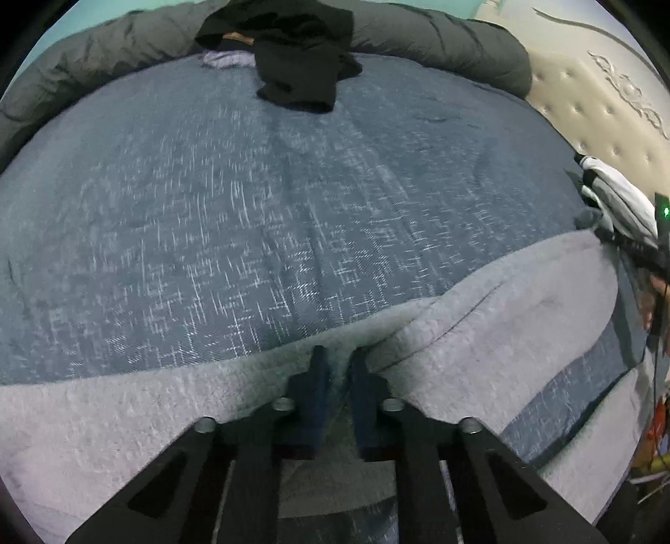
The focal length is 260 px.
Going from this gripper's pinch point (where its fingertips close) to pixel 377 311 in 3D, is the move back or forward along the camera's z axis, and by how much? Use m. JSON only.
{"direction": "forward", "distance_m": 0.072}

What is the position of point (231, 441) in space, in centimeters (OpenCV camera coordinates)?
(-3.3, 5.0, 6.8)

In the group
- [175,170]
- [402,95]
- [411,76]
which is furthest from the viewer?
[411,76]

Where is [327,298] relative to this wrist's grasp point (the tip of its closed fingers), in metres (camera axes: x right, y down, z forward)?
(-0.005, -0.025, 0.069)

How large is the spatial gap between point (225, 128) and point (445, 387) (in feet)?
1.294

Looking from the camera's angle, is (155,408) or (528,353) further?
(528,353)

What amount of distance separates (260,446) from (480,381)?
6.78 inches

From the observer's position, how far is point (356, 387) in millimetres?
97

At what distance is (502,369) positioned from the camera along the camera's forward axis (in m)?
0.174

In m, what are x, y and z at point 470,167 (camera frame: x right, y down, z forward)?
(0.227, -0.199, 0.357)

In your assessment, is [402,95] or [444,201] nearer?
[444,201]

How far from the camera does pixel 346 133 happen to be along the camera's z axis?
0.326 m

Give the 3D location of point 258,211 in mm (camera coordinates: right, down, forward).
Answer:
(-71, -69, 227)

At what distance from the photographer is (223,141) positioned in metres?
0.273

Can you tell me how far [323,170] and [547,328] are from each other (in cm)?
30.1

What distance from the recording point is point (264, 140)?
0.285 m

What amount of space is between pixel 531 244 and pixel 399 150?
0.785ft

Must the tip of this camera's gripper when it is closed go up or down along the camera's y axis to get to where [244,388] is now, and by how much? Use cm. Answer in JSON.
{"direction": "down", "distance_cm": 2.6}

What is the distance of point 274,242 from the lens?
0.701ft

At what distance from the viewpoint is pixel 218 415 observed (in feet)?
0.413

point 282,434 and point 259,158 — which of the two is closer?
point 282,434

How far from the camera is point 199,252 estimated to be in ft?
0.639

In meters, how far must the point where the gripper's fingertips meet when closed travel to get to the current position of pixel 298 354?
0.029

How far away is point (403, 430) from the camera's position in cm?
6.8

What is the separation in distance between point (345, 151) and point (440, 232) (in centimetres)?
15.9

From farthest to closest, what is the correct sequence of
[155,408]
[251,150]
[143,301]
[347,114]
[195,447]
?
[347,114] → [251,150] → [143,301] → [155,408] → [195,447]

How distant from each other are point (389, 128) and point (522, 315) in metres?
0.343
